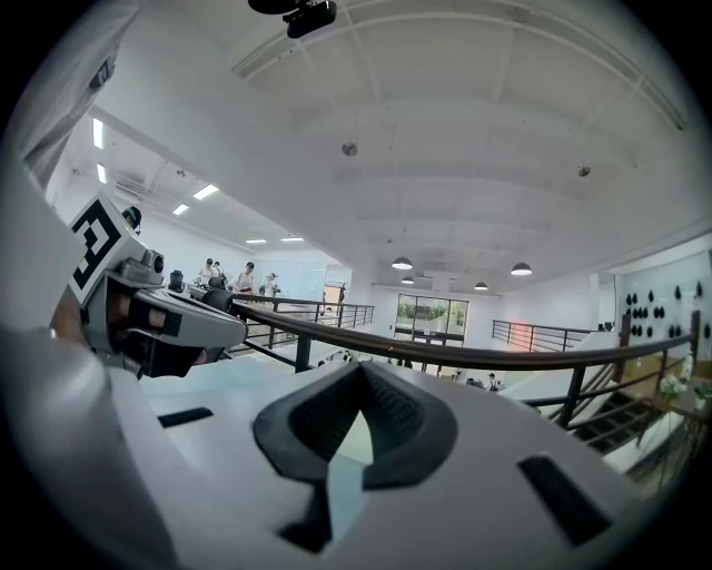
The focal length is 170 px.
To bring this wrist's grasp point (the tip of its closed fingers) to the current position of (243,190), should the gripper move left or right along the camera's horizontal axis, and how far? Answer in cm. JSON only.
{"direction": "left", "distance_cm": 151.8}

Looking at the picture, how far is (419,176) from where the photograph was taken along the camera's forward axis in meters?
2.99

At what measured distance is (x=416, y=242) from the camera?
5.51 m

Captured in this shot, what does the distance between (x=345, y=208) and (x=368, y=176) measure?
3.805ft

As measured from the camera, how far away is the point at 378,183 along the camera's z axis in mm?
3418

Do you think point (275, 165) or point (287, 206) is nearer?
point (275, 165)

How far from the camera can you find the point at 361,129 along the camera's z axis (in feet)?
6.84

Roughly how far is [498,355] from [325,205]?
3765mm

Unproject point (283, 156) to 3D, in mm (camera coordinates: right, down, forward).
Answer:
(-1180, -1904, 2080)

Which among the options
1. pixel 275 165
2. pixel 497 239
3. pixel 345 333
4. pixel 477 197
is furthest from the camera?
pixel 497 239

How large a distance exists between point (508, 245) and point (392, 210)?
392.2 centimetres

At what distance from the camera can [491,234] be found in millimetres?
4083

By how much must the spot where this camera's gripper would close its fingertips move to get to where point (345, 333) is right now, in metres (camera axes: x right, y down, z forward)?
(-0.062, 0.188, 0.642)

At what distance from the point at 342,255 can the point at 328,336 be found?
163.54 inches

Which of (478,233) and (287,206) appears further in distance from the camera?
(478,233)

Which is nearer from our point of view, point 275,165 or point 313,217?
point 275,165

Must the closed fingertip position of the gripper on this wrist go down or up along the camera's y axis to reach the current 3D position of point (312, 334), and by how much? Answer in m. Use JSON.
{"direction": "down", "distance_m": 0.211}

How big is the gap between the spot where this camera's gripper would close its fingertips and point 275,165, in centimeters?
290.4

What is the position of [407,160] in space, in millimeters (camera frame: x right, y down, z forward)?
(877, -2232, 2665)

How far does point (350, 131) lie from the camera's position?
2.14 metres

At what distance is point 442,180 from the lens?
2962mm

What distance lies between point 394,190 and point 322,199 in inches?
65.63

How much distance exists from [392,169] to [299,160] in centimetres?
175.1

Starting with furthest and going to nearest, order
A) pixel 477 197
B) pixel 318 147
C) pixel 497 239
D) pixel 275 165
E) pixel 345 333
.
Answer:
pixel 497 239
pixel 477 197
pixel 318 147
pixel 275 165
pixel 345 333

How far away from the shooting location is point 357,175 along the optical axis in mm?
3240

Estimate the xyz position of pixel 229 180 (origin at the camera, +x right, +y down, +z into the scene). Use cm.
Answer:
(-158.1, -121.2, 154.3)

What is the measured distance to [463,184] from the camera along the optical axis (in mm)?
2864
